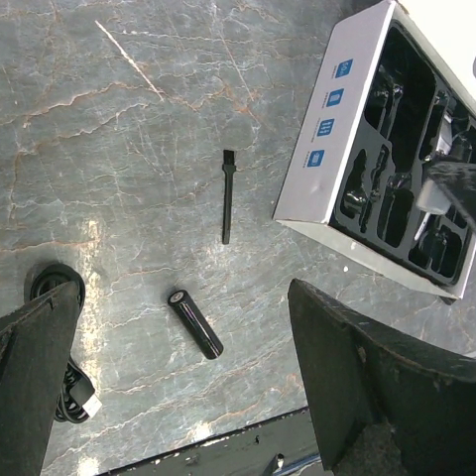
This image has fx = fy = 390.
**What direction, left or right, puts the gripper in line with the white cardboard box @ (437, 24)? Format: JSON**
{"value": "right"}

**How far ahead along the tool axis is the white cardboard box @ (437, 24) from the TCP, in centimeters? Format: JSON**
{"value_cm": 30.5}

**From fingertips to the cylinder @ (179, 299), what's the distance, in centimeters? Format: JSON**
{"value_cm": 15.7}

